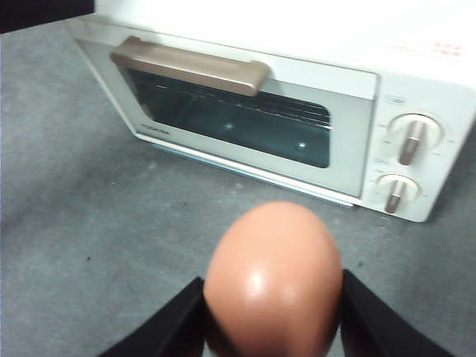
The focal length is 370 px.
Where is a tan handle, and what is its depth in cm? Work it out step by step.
Pixel: (215, 72)
Edge pixels: (186, 81), (192, 51)
Size in pixels = sqrt((192 - 186)^2 + (81 - 51)^2) = 31 px
True size ≈ 2.5 cm
Depth = focal length * true size / size in pixels = 370 * 2.5 / 31 = 29.8 cm
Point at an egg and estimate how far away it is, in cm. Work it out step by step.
Pixel: (273, 286)
Edge pixels: (203, 290), (338, 305)
Size in pixels = sqrt((338 - 203)^2 + (305 - 290)^2) = 136 px
True size ≈ 3.9 cm
Depth = focal length * true size / size in pixels = 370 * 3.9 / 136 = 10.6 cm
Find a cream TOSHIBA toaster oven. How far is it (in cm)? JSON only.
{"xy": [341, 102], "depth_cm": 28.1}
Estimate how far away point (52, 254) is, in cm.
43.5
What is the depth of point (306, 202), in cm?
43.2
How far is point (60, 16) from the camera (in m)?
0.272
